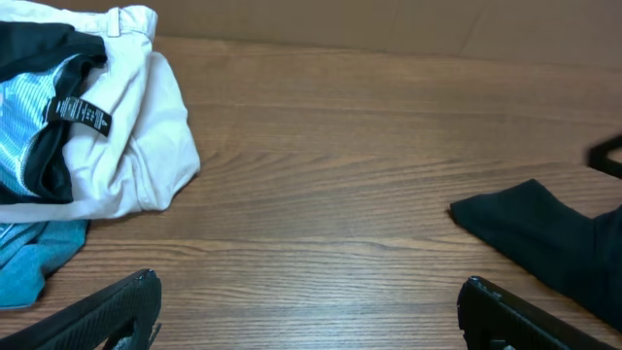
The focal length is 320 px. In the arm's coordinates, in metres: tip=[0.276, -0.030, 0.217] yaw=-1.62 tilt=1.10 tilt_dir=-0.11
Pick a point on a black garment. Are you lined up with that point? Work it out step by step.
Black garment: pixel (37, 44)
Going straight down, the gripper lands: below the image
Error right in the image ≈ -0.259 m
Error up in the image ≈ 0.254 m
Image right, in the arm's axes = (cos(yaw), sin(yaw)) = (cos(-1.62), sin(-1.62)) = (-0.049, -0.999)
Image up, in the arm's axes = (-sin(yaw), cos(yaw)) = (0.999, -0.049)
Move = error right × image right + error up × image up = -0.259 × (-0.049, -0.999) + 0.254 × (0.999, -0.049) = (0.266, 0.246) m
Target = tip + move = (0.276, -0.030) + (0.266, 0.246) = (0.542, 0.216) m
Length of the move = √(0.266² + 0.246²) = 0.362 m
Lined up (within 0.02 m)? 0.362 ≥ 0.02, so no
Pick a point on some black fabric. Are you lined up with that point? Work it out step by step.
Black fabric: pixel (565, 244)
Going straight down, the gripper lands: below the image
Error right in the image ≈ 0.339 m
Error up in the image ≈ 0.132 m
Image right, in the arm's axes = (cos(yaw), sin(yaw)) = (cos(-1.62), sin(-1.62)) = (-0.049, -0.999)
Image up, in the arm's axes = (-sin(yaw), cos(yaw)) = (0.999, -0.049)
Move = error right × image right + error up × image up = 0.339 × (-0.049, -0.999) + 0.132 × (0.999, -0.049) = (0.115, -0.345) m
Target = tip + move = (0.276, -0.030) + (0.115, -0.345) = (0.391, -0.375) m
Length of the move = √(0.115² + (-0.345)²) = 0.364 m
Lined up (within 0.02 m)? 0.364 ≥ 0.02, so no
